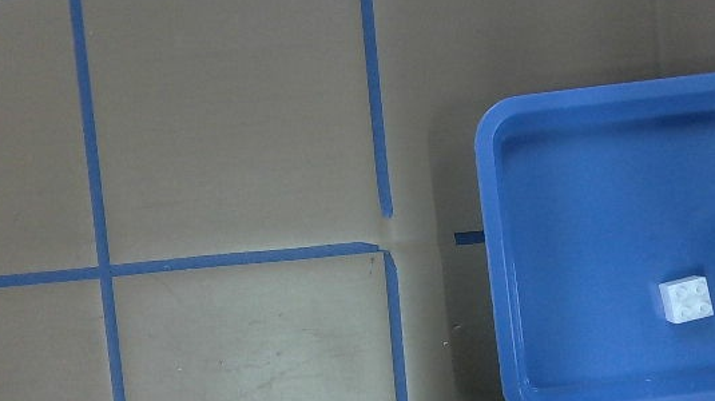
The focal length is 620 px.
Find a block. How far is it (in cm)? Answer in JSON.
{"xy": [686, 300], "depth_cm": 50.5}
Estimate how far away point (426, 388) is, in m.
0.529
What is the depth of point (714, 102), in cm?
51.0
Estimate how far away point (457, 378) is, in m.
0.529
